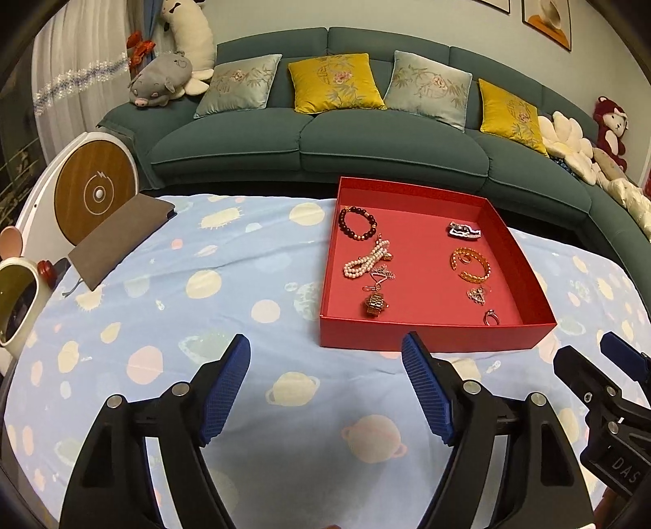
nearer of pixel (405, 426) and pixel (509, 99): pixel (405, 426)
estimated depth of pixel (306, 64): 92.7 cm
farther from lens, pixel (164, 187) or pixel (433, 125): pixel (164, 187)
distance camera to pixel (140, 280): 26.5 cm
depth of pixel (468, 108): 94.4 cm
